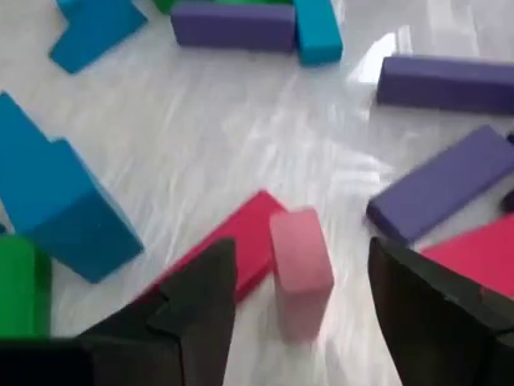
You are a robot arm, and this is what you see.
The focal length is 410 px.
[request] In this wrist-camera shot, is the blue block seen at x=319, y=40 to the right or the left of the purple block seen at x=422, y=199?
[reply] Left
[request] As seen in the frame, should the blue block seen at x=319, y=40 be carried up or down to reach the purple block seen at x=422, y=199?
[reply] Down
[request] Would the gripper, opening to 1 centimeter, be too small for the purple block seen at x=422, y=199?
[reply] Yes
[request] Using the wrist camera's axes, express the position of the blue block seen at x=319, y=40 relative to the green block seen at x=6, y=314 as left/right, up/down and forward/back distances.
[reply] Right by 14.0 centimeters, up by 13.9 centimeters and forward by 7.1 centimeters
